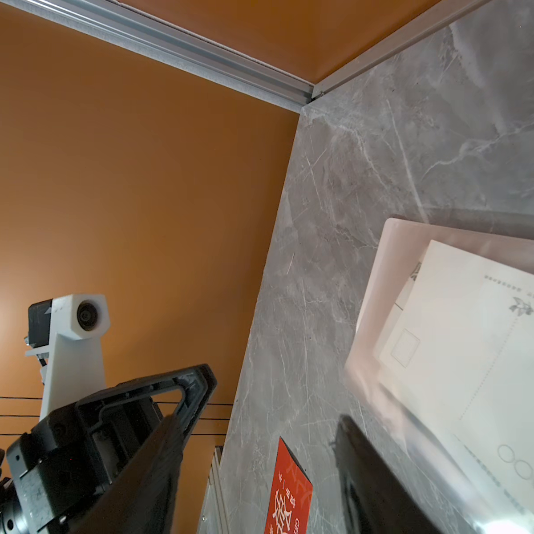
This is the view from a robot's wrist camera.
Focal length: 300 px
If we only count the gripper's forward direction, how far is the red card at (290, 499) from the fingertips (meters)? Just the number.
0.139

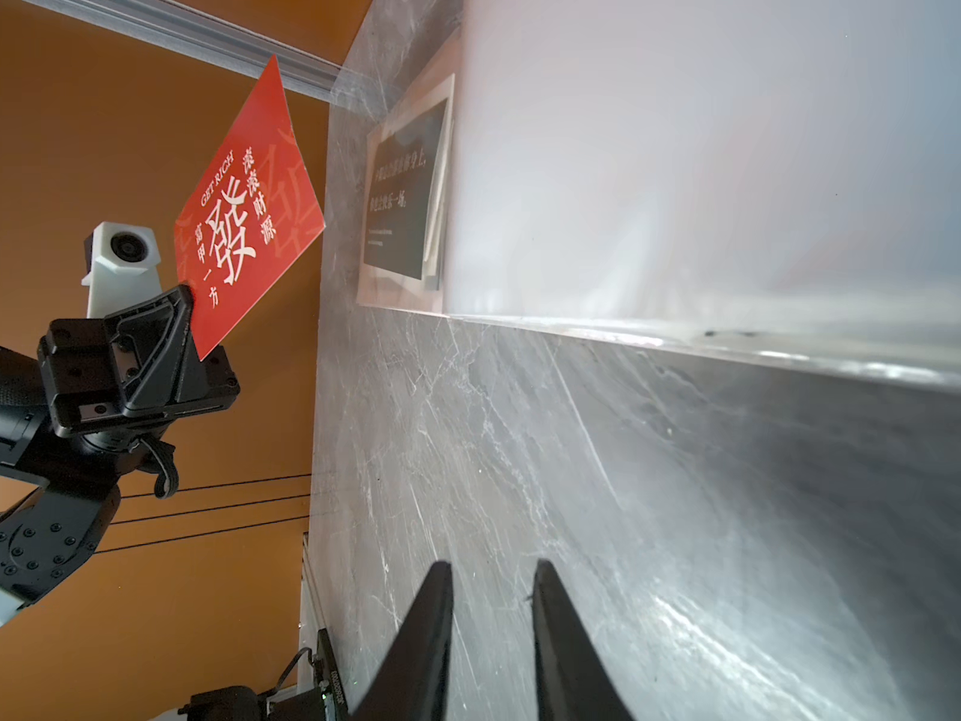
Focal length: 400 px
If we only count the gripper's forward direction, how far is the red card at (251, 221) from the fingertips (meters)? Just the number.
0.158

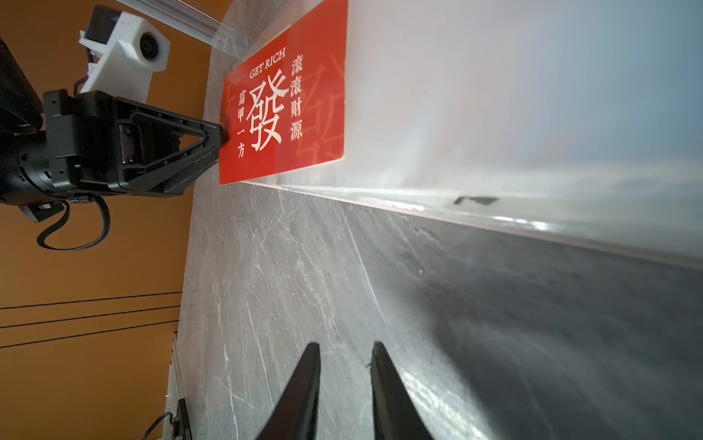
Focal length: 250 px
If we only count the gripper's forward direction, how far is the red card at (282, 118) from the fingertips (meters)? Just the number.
0.114

